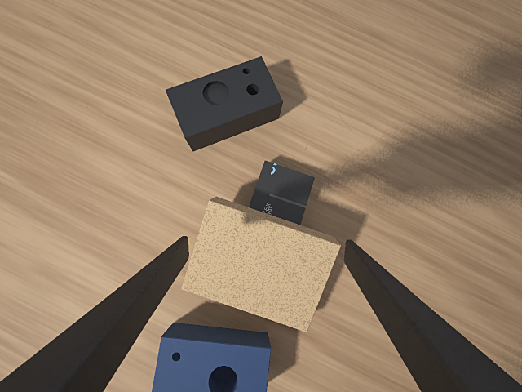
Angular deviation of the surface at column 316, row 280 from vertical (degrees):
73
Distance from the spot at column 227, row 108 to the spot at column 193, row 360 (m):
0.189
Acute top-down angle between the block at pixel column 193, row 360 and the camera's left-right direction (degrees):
7
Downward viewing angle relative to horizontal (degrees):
80
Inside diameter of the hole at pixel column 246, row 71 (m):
0.006
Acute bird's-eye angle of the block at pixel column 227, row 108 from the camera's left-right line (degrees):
23
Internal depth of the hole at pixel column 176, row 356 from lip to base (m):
0.005
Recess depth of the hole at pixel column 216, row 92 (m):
0.004
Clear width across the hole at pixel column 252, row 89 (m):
0.010
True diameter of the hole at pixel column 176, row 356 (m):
0.006
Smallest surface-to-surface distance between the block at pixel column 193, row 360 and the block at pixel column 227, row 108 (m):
0.145
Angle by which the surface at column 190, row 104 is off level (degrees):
0
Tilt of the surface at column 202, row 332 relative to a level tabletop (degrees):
90
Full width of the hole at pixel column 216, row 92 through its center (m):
0.022
